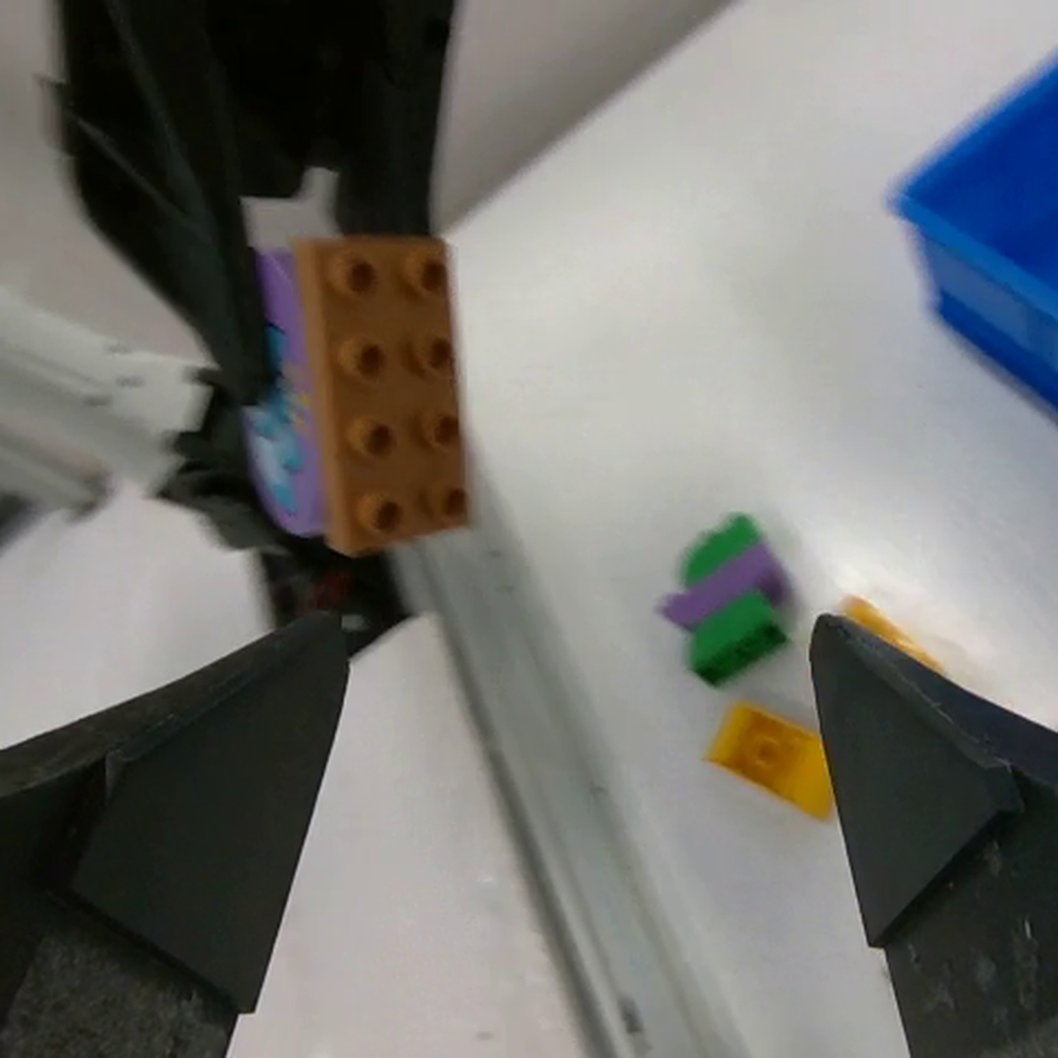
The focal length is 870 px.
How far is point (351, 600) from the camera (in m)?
0.56
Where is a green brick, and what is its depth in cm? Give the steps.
Location: (746, 629)
Edges: (690, 666), (774, 614)
Size in pixels = sqrt((774 - 690)^2 + (666 - 614)^2) = 99 px
True size: about 4.7 cm
Distance from the camera = focal length * true size / size in pixels = 870 * 4.7 / 99 = 41.3 cm
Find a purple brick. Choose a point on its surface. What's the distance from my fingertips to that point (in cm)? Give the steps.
Where the fingertips would meet: pixel (576, 634), depth: about 14.9 cm
Purple brick: pixel (754, 571), depth: about 41.5 cm
Forward = object depth - fingertip depth = 41.5 - 14.9 = 26.6 cm
Right of the fingertips: about 7.5 cm
Down from the fingertips: about 0.4 cm
Straight-line distance = sqrt(forward^2 + right^2 + down^2) = sqrt(26.6^2 + 7.5^2 + 0.4^2) = 27.6 cm
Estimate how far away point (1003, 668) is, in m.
0.37
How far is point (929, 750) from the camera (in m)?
0.10
